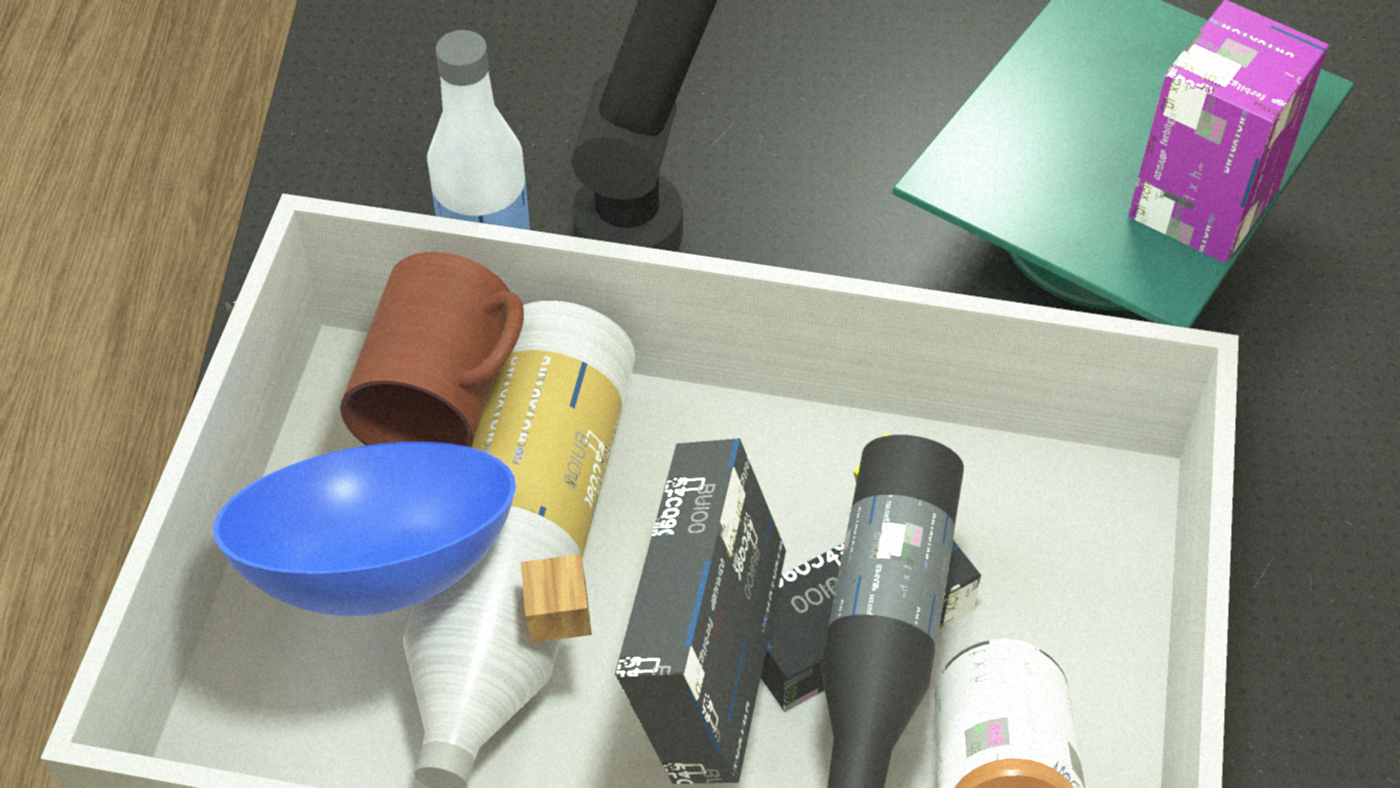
From where the picture was taken, the mug seen at (431, 350) is about 1159 mm away.
In camera coordinates, the bowl seen at (367, 525) has a depth of 1162 mm.
From the viewpoint of this photo, point (682, 304) is 1248 mm away.
Between the cube seen at (556, 598) and the bowl seen at (367, 525), the distance is 146 mm.
Of the cube seen at (556, 598) and point (622, 303), the lower depth value goes to the cube seen at (556, 598).
Measured in 3D, the distance from the mug seen at (431, 350) to the box seen at (1225, 129) is 488 mm.
